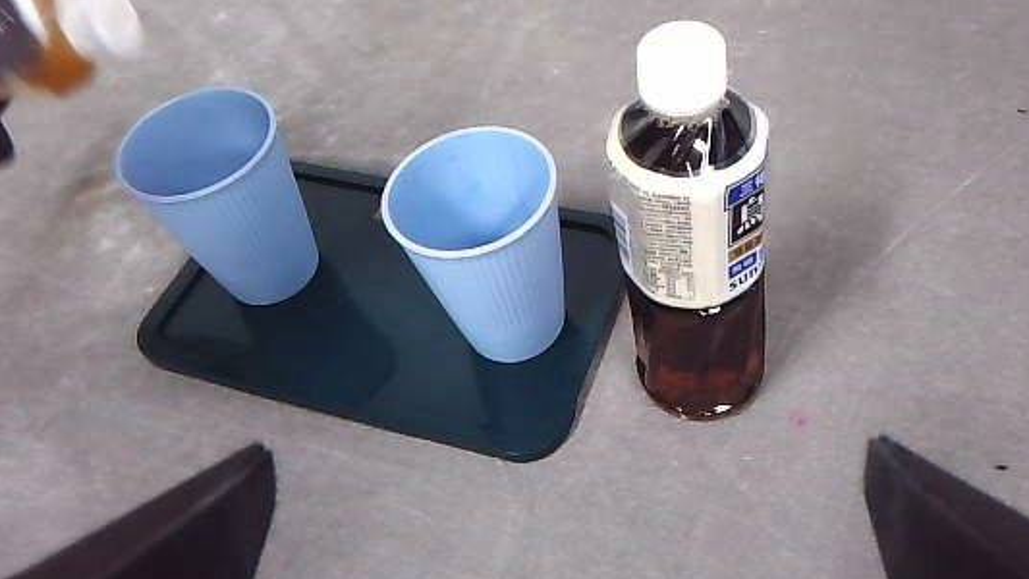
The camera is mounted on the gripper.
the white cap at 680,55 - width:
30 mm
